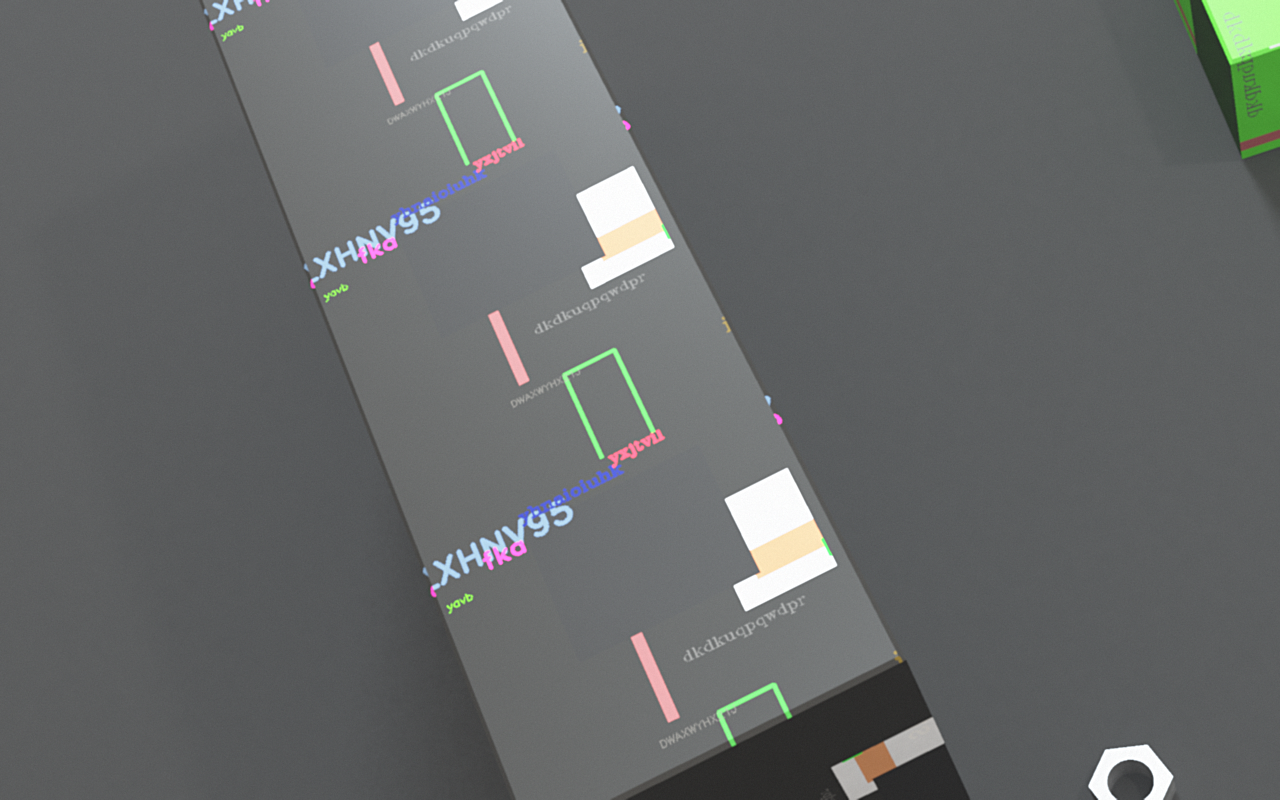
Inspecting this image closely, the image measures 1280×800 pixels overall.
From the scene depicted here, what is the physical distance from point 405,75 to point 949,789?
0.542 ft

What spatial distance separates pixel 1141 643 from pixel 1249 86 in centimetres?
14.1

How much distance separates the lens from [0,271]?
727mm

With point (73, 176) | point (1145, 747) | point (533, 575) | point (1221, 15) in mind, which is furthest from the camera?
point (73, 176)

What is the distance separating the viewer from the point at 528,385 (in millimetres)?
418

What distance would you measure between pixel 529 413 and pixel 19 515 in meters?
0.308

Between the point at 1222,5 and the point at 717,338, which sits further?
the point at 1222,5

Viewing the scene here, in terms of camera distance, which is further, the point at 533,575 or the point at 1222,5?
the point at 1222,5

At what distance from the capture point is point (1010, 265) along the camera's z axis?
632 mm

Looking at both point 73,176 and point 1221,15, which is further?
point 73,176

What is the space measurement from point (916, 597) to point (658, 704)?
0.220m

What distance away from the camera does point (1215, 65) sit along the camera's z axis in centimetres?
62.0

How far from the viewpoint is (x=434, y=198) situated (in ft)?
1.457

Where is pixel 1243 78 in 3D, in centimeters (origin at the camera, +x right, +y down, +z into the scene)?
(14.7, -7.8, 59.9)

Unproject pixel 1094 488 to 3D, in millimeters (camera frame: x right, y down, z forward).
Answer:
(110, 21, 594)

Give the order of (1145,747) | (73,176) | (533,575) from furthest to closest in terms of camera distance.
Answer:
(73,176) > (1145,747) > (533,575)

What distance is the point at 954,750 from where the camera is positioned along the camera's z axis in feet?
1.874

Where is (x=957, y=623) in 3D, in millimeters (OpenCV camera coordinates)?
(76, 53, 587)

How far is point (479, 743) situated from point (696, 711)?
0.235 m

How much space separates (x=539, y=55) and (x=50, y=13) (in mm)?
367

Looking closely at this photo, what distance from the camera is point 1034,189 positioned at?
64.1 cm

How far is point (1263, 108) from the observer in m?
0.611

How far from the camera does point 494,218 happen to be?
1.437 ft
